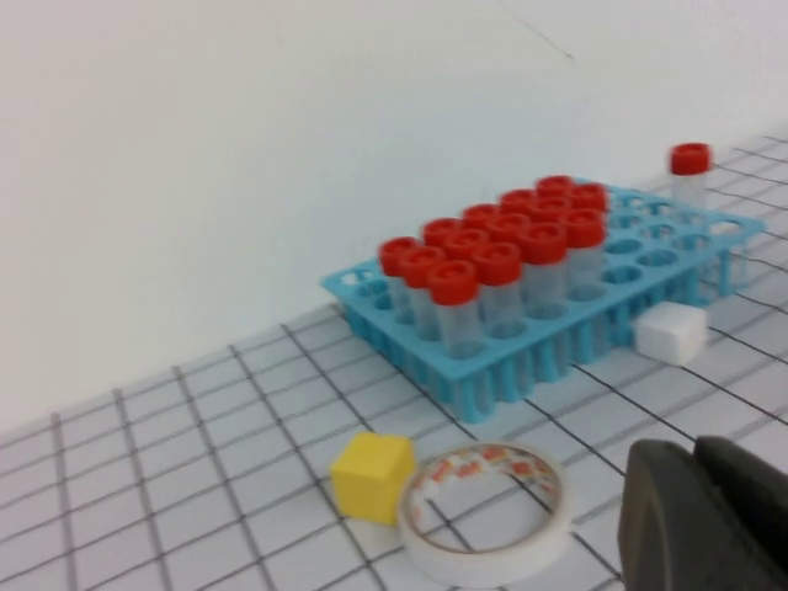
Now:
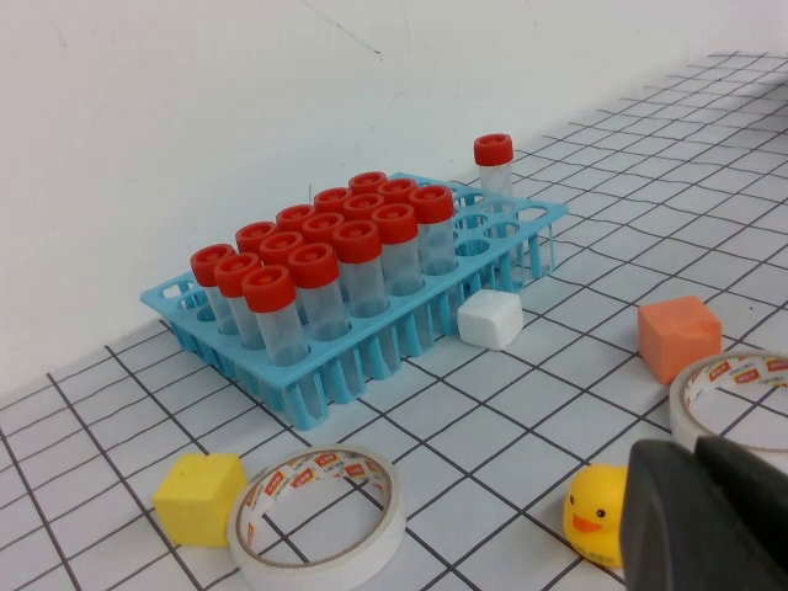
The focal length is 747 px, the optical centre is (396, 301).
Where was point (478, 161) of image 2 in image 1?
[672, 170]
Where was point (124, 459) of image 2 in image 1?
[298, 431]
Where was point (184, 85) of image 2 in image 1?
[378, 83]
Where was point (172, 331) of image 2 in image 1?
[344, 317]
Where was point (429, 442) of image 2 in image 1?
[600, 451]
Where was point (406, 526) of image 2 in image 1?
[573, 529]
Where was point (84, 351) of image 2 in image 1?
[264, 328]
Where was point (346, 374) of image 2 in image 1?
[517, 374]
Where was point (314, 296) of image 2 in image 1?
[493, 293]
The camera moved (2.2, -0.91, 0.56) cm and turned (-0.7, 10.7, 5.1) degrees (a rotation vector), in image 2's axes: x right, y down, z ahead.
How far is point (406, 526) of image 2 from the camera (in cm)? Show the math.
In image 1: (573, 529)
Lens distortion: small
Corrected for the turn = (573, 529) rotated by (0.7, -10.7, -5.1) degrees = (448, 503)
Shift in x = 448 − 406 = 42 px
Pixels from centre = 448 − 396 = 52 px
Depth = (focal length × move right − pixels from centre × move ahead) ÷ shift = (747 × 2.2 − 52 × 0.56) ÷ 42 = (1643.4 − 29.12) ÷ 42 = 1614.28 ÷ 42 = 38.4 cm
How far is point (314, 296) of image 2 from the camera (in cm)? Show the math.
In image 1: (493, 293)
Lens distortion: small
Corrected for the turn = (493, 293) rotated by (0.7, -10.7, -5.1) degrees = (352, 282)
Shift in x = 352 − 314 = 38 px
Pixels from centre = 352 − 396 = -44 px
Depth = (focal length × move right − pixels from centre × move ahead) ÷ shift = (747 × 2.2 − (-44) × 0.56) ÷ 38 = (1643.4 − (-24.64)) ÷ 38 = 1668.04 ÷ 38 = 43.9 cm
